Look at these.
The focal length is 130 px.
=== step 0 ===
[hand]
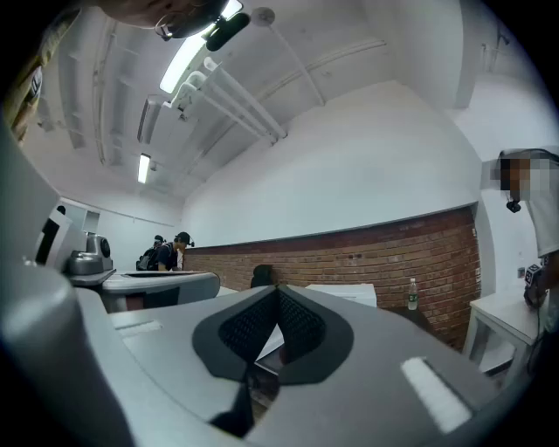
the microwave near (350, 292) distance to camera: 62 cm
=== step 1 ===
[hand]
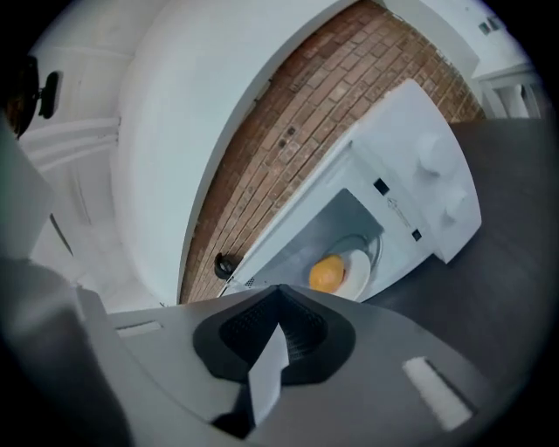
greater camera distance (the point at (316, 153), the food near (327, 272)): the point at (316, 153)
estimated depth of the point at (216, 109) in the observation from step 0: 145 cm
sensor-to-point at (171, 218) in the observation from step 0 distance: 361 cm
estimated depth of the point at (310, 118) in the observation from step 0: 142 cm
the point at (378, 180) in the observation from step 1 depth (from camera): 13 cm
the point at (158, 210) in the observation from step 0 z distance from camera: 329 cm
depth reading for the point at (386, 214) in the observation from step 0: 81 cm
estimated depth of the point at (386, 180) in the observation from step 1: 13 cm
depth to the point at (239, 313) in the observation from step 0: 6 cm
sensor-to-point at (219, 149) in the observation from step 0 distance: 216 cm
